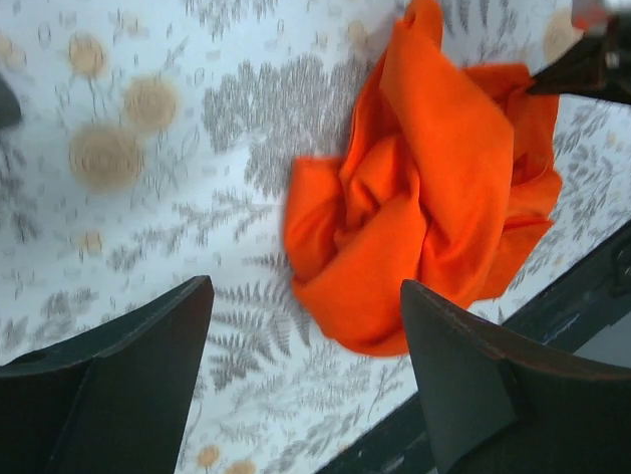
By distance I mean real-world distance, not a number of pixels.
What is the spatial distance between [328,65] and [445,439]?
0.764 ft

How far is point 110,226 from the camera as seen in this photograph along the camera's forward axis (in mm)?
240

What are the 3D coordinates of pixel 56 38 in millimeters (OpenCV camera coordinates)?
(-135, -104, 201)

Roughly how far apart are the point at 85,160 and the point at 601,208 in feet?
1.591

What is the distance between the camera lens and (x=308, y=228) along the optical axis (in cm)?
27.7

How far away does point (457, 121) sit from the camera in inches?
9.62

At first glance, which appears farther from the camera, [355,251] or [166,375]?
[355,251]

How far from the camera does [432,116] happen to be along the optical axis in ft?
0.778

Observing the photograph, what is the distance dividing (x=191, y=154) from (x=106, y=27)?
7.9 cm

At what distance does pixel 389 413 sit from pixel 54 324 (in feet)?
1.013

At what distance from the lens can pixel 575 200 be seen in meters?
0.404

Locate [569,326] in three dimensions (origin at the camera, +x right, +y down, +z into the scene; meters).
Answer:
(0.305, 0.108, 0.473)

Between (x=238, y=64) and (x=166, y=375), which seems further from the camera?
(x=238, y=64)

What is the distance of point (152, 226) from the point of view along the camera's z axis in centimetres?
25.0

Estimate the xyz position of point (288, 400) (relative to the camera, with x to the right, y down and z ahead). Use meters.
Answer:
(-0.024, 0.141, 0.338)

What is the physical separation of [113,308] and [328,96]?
0.662 ft

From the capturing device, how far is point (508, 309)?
1.366 ft

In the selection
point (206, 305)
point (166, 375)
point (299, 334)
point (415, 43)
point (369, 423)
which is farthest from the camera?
point (369, 423)

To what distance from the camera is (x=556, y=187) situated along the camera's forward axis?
0.981 ft

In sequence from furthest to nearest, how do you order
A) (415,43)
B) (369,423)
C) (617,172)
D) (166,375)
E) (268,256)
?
(617,172), (369,423), (268,256), (415,43), (166,375)

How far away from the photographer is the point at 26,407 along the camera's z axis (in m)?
0.052

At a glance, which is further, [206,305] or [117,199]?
[117,199]

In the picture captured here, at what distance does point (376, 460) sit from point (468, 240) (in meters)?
0.279
